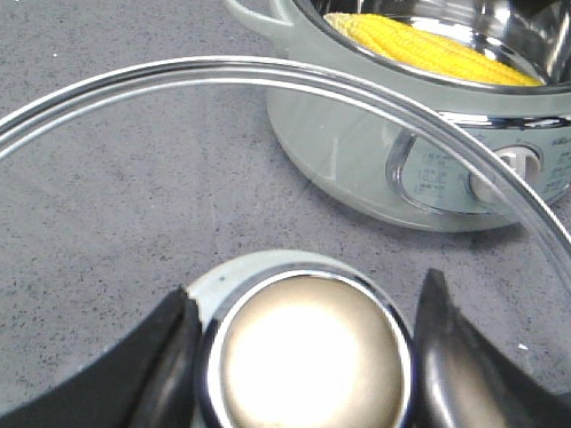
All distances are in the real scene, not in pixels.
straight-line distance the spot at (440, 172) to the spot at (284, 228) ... 12 centimeters
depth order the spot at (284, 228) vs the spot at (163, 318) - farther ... The spot at (284, 228)
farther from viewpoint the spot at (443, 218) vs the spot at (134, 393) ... The spot at (443, 218)
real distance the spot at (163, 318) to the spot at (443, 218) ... 28 centimeters
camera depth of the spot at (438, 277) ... 12 centimeters
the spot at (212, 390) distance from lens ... 10 centimeters
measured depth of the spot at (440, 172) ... 32 centimeters
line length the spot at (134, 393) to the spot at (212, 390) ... 2 centimeters
